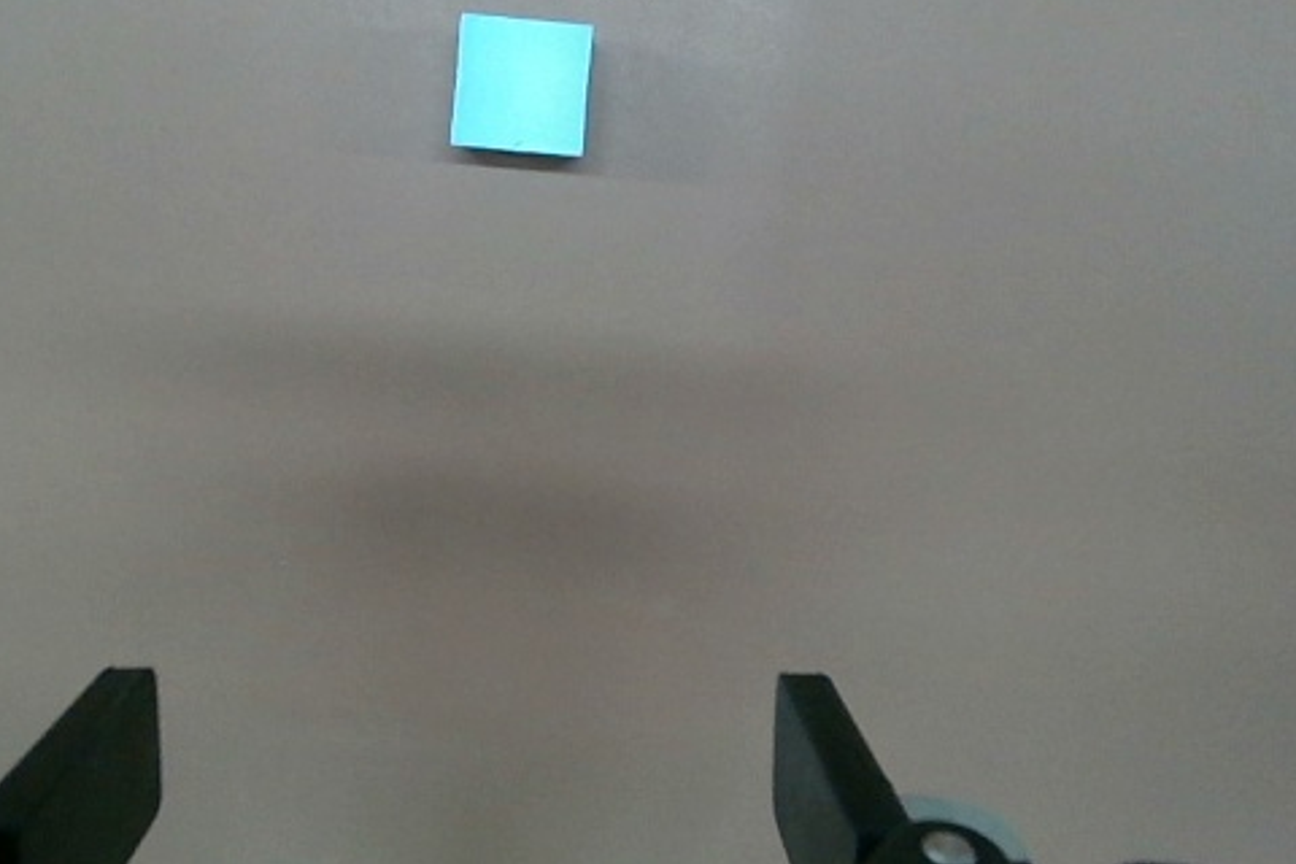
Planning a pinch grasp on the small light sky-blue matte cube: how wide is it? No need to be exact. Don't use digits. sixty-one millimetres
